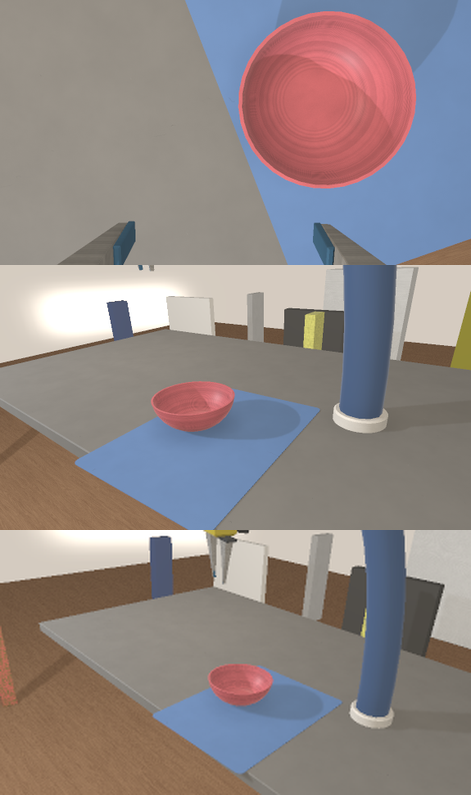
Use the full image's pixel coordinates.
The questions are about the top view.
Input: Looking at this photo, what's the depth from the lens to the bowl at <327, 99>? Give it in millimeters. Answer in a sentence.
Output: The camera is separated from the bowl at <327, 99> by 350mm.
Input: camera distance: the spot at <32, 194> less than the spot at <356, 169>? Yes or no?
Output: no
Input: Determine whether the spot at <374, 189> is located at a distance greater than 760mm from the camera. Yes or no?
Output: no
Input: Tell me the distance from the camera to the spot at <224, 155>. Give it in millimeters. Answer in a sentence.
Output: From where the picture was taken, the spot at <224, 155> is about 363mm away.
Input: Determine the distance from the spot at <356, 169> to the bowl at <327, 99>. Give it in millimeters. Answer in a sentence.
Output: From the spot at <356, 169> to the bowl at <327, 99> it is 72mm.
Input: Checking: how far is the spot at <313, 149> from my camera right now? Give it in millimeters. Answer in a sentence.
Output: Relative to the camera, the spot at <313, 149> sits at a depth of 349mm.
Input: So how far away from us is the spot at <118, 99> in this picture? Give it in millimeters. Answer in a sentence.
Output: The camera sees the spot at <118, 99> at a depth of 357mm.
